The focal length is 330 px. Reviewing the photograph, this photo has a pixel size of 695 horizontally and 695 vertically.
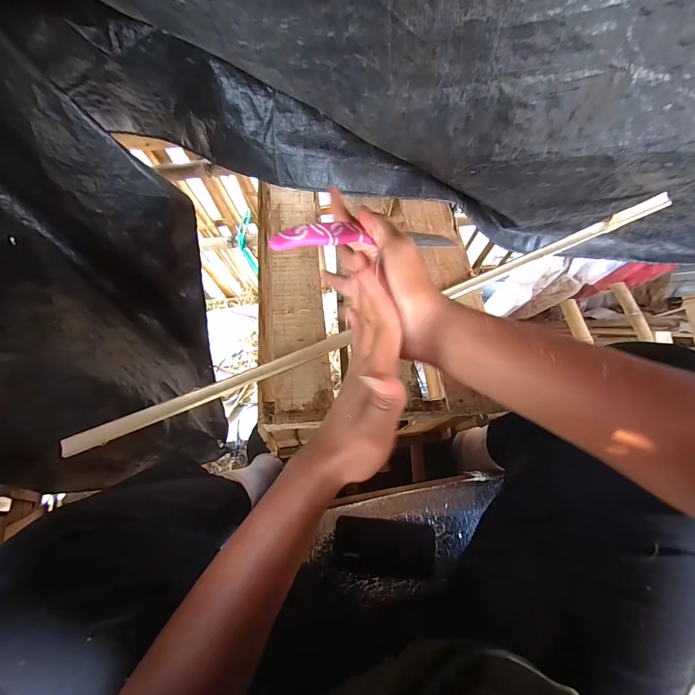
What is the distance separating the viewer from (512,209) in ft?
2.02

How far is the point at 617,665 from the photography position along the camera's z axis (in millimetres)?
279

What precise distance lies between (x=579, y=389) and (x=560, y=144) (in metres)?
0.43

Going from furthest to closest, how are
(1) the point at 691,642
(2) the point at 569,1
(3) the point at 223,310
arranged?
1. (3) the point at 223,310
2. (2) the point at 569,1
3. (1) the point at 691,642

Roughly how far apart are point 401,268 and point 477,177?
392mm

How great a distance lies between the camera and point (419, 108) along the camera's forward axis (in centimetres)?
41.7

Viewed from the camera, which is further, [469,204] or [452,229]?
[469,204]

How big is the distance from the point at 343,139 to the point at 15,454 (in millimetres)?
734

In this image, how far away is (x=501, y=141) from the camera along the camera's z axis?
460 millimetres

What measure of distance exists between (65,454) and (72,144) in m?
0.54

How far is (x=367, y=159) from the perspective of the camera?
54.7 cm

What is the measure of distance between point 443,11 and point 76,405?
72.8cm

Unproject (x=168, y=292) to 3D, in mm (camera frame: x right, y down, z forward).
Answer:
(-435, -135, 805)

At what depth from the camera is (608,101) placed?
418mm

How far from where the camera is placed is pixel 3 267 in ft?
1.88

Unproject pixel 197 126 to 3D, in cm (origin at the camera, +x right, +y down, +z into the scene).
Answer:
(-26.4, -38.8, 58.2)

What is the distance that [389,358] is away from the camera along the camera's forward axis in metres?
0.25

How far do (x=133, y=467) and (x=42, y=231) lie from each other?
514mm

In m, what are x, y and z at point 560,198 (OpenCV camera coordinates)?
(0.377, -0.264, 0.586)

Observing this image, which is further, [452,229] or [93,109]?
[93,109]

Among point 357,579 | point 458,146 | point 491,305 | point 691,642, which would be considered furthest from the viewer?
point 491,305

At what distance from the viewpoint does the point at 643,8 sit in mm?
347

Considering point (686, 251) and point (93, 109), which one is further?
point (686, 251)
